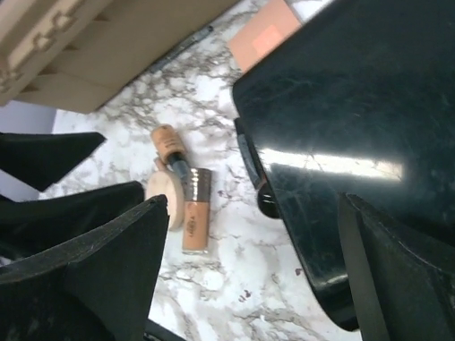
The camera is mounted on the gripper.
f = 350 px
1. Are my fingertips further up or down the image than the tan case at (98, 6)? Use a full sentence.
The fingertips are further down in the image.
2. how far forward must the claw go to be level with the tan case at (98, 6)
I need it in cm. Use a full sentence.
In the gripper's forward direction, the gap from the tips to the tan case at (98, 6) measures 33.5 cm.
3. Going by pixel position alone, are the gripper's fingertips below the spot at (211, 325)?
No.
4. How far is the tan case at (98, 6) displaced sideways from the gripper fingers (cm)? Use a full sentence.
Laterally, the tan case at (98, 6) lies away from the gripper tips by 19.9 cm left.
